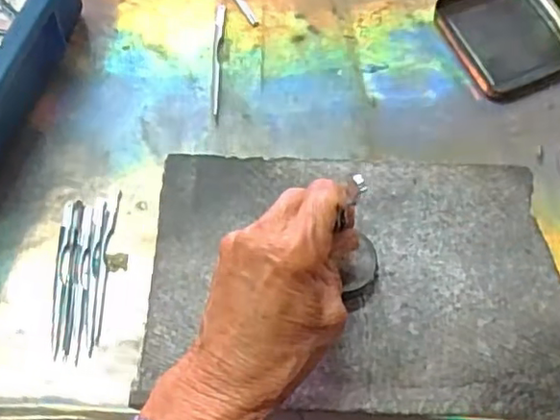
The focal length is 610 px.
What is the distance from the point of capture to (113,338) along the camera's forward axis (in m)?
0.40

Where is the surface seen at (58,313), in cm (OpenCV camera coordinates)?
(-14.7, 6.9, 39.8)

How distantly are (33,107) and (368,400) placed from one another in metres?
0.32

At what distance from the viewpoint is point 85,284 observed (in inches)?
15.99

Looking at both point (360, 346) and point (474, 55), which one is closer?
point (360, 346)

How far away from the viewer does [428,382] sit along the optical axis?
1.116 ft

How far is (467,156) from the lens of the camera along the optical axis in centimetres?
47.0

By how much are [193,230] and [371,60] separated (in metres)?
0.23

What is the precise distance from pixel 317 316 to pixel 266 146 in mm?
210

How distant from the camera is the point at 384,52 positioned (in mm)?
505

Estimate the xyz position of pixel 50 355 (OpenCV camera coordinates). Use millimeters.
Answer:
(-148, 93, 387)

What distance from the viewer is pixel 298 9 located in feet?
1.69

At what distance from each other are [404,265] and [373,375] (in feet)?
0.22

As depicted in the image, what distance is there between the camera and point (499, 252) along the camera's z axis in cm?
37.5

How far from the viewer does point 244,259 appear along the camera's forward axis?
269mm

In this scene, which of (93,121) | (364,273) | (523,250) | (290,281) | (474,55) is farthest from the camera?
(474,55)

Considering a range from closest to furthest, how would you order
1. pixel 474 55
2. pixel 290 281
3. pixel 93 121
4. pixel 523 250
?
pixel 290 281
pixel 523 250
pixel 93 121
pixel 474 55

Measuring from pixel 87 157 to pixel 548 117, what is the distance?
0.35m

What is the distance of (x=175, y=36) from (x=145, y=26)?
0.090 ft

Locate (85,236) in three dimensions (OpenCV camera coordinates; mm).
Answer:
(-134, 19, 417)

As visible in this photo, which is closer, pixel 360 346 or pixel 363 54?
pixel 360 346

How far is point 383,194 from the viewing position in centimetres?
38.4

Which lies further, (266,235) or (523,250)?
(523,250)
